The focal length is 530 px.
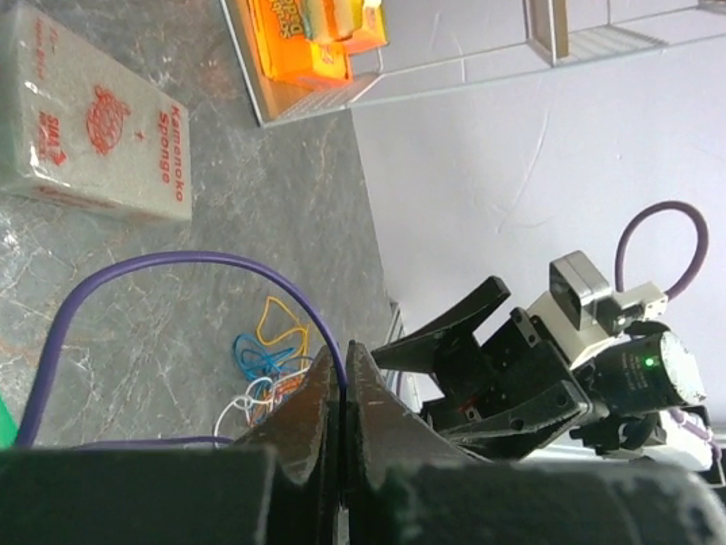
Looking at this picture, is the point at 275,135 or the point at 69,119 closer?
the point at 69,119

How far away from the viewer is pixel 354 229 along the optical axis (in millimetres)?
721

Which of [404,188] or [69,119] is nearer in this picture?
[69,119]

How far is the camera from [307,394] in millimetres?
102

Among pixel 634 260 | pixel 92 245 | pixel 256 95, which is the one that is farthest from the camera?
pixel 634 260

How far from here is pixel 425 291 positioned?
0.906 meters

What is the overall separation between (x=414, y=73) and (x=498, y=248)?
298 millimetres

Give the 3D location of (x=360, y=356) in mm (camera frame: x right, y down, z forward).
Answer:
(-1, 21, 129)

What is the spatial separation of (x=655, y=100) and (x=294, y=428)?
815 mm

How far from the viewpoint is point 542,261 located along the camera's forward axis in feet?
2.798

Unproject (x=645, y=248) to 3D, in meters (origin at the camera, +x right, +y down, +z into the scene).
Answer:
(0.434, -0.037, 0.820)

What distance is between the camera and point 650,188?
784mm

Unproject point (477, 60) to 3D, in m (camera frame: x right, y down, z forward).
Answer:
(0.161, -0.298, 0.752)

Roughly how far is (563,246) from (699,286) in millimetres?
220

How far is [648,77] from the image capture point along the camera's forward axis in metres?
0.728

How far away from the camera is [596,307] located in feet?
1.198

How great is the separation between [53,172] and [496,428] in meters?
0.303

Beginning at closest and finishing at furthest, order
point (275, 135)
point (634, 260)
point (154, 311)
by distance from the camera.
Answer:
point (154, 311), point (275, 135), point (634, 260)

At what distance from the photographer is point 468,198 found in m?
0.831

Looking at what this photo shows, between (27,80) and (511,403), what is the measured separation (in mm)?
355

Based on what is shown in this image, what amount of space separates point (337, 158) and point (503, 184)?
0.926 ft

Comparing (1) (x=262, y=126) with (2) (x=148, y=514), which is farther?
(1) (x=262, y=126)

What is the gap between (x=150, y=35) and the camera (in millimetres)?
323
